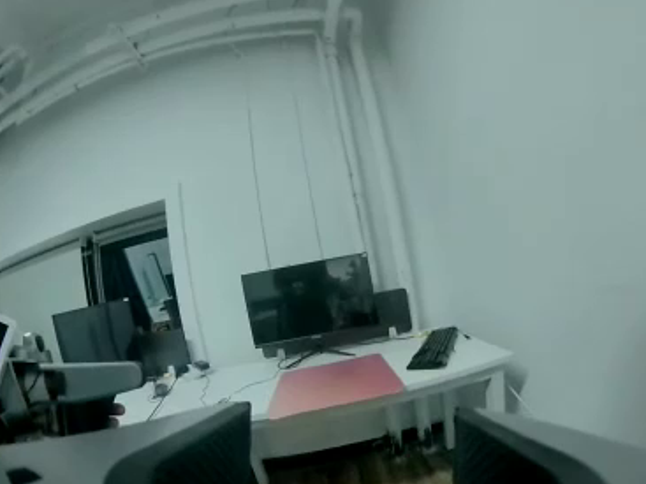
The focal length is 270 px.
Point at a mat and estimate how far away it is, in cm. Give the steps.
Pixel: (337, 386)
Endpoints: (273, 396), (393, 372)
Size in the image = sqrt((393 - 273)**2 + (396 - 372)**2) = 122 px
Actual size ~ 45.4 cm
Distance from the camera = focal length * actual size / size in the image = 270 * 45.4 / 122 = 100.5 cm
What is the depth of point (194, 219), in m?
1.450
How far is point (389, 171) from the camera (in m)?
1.501
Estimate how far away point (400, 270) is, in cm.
148.6
